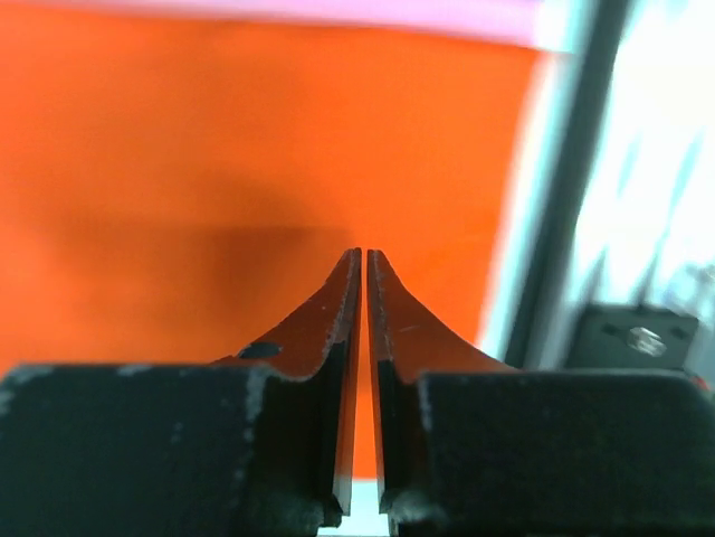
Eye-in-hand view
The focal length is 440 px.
In camera coordinates, the spot at column 96, row 352 has a depth of 20.6 cm.
Checking the orange-red shirt at column 223, row 145 against the spot at column 542, row 313, the farther from the camera turns out to be the spot at column 542, row 313.
From the lens, the spot at column 598, row 135 is about 21.8 cm away.
The orange-red shirt at column 223, row 145 and the spot at column 598, row 135 are 18.1 cm apart.
